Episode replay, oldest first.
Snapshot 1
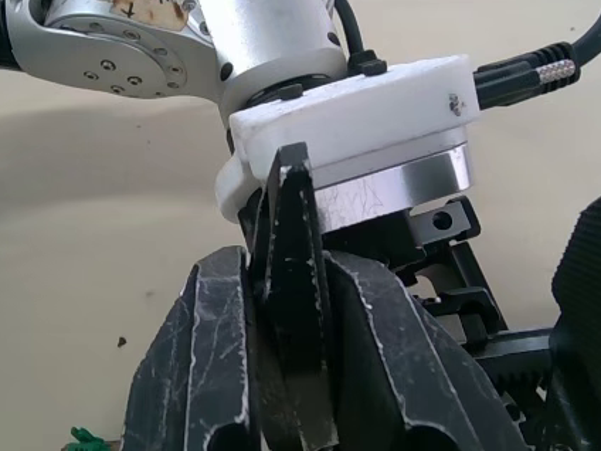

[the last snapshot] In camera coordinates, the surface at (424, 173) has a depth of 10.9 cm.
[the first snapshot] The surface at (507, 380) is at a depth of 12.5 cm.
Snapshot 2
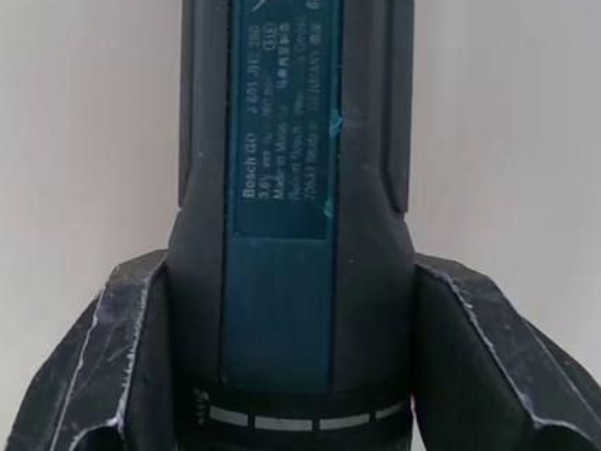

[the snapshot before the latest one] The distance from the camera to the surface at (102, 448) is 16.2 cm.
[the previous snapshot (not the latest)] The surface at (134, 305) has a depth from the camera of 20.3 cm.
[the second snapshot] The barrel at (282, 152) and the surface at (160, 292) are 2.6 cm apart.
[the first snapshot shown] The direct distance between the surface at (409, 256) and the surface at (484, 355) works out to 2.8 cm.
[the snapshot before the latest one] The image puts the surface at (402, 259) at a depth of 14.1 cm.
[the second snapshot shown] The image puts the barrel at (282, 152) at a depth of 7.2 cm.
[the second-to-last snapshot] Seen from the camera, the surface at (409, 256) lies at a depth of 14.1 cm.
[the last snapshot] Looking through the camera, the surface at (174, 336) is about 7.9 cm away.
